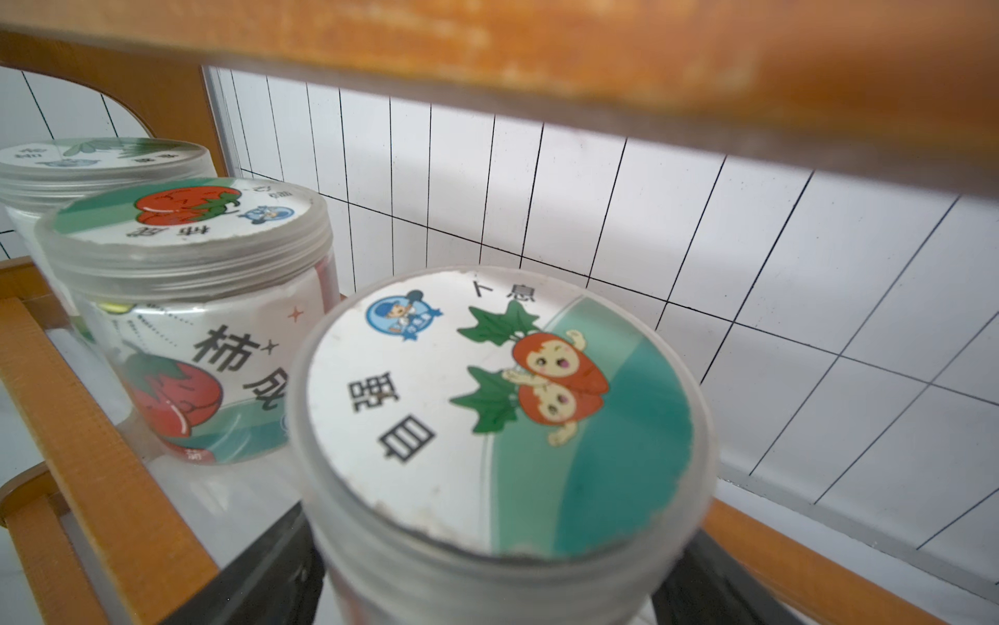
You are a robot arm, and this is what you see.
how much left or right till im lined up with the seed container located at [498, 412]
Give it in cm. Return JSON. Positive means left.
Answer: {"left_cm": -0.2}
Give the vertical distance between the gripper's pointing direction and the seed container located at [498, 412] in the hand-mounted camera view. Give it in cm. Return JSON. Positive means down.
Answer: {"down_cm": -4.6}
